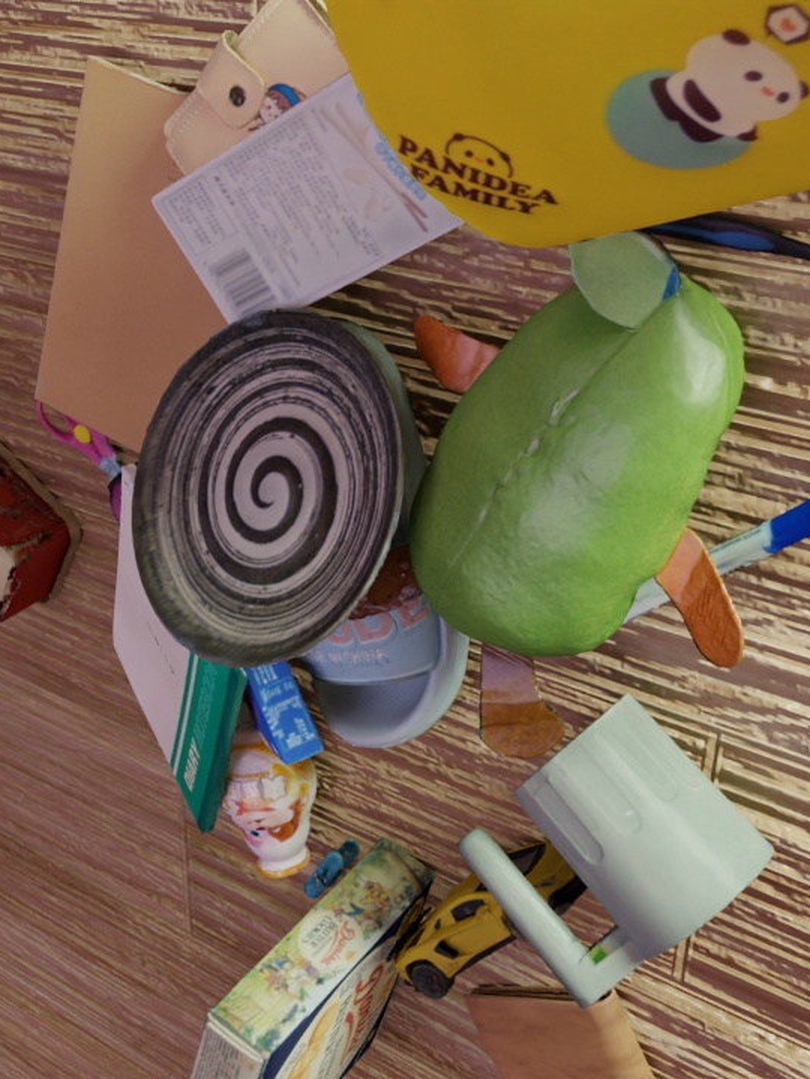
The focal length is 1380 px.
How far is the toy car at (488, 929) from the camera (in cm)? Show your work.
Edge pixels: (400, 976), (564, 860)
Real span ≈ 11.3 cm
Apparent span = √((564 - 400)² + (976 - 860)²) = 201 px
Depth = focal length × real span / apparent span = 1380 × 11.3 / 201 = 77.6 cm
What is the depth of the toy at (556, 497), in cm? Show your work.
Edge pixels: (642, 235), (506, 756)
Real span ≈ 24.6 cm
Apparent span = √((642 - 506)² + (756 - 235)²) = 538 px
Depth = focal length × real span / apparent span = 1380 × 24.6 / 538 = 63.1 cm
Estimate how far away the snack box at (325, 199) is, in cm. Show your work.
Edge pixels: (196, 274), (394, 152)
Real span ≈ 11.2 cm
Apparent span = √((394 - 196)² + (274 - 152)²) = 233 px
Depth = focal length × real span / apparent span = 1380 × 11.2 / 233 = 66.3 cm
